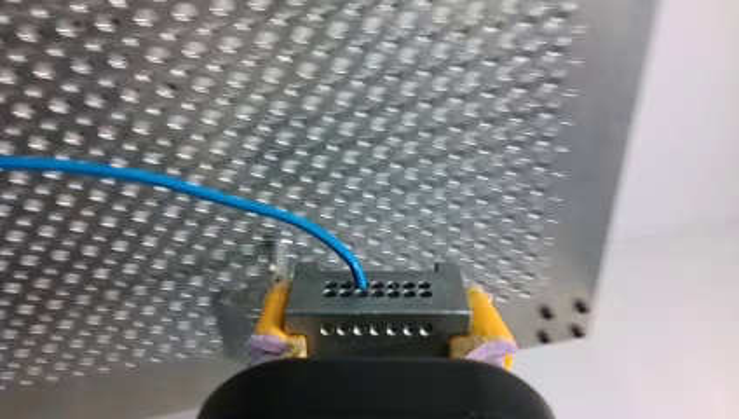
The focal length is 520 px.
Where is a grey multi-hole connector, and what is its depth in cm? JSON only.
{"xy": [396, 318], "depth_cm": 11.1}
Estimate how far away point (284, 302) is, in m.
0.124
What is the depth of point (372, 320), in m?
0.111
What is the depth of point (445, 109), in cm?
32.5
